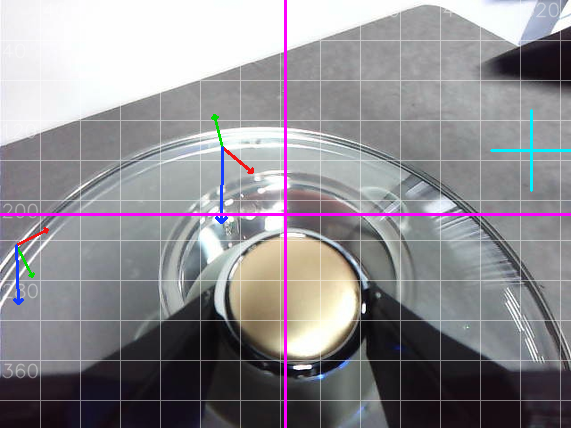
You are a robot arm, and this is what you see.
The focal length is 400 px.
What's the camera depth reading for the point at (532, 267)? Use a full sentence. The point at (532, 267) sits 56 centimetres from the camera.
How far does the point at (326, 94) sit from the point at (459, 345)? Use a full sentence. The point at (326, 94) lies at a distance from the point at (459, 345) of about 77 centimetres.
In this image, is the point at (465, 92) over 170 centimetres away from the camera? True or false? false
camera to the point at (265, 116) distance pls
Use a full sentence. The distance from the camera to the point at (265, 116) is 76 centimetres.
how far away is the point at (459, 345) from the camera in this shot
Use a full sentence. The depth of the point at (459, 345) is 9 centimetres.
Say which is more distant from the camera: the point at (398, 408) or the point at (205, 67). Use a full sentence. Comparing how far the point at (398, 408) and the point at (205, 67) are from the camera, the farther is the point at (205, 67).
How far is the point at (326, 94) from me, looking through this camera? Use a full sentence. Measured from the camera, the point at (326, 94) is 81 centimetres away.
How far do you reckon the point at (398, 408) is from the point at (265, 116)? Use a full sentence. The straight-line distance between the point at (398, 408) and the point at (265, 116) is 70 centimetres.
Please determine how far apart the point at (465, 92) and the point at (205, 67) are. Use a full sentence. distance from the point at (465, 92) to the point at (205, 67) is roughly 53 centimetres
